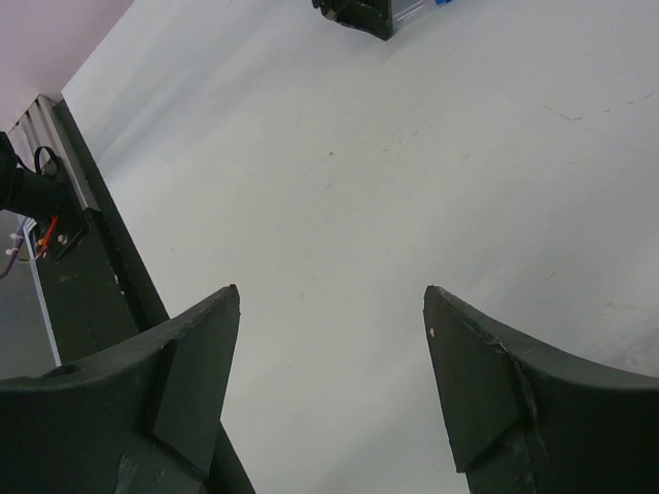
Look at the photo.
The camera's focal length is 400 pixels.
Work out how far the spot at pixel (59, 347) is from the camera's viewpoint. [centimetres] Approximately 50.2 centimetres.
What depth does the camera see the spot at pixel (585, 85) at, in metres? Approximately 0.310 metres.
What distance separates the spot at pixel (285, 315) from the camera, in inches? Approximately 14.6 inches.
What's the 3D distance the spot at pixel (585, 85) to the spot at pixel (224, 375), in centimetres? Approximately 33.8 centimetres.
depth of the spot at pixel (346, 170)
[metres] Approximately 0.390 metres.
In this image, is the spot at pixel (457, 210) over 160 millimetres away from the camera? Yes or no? Yes.
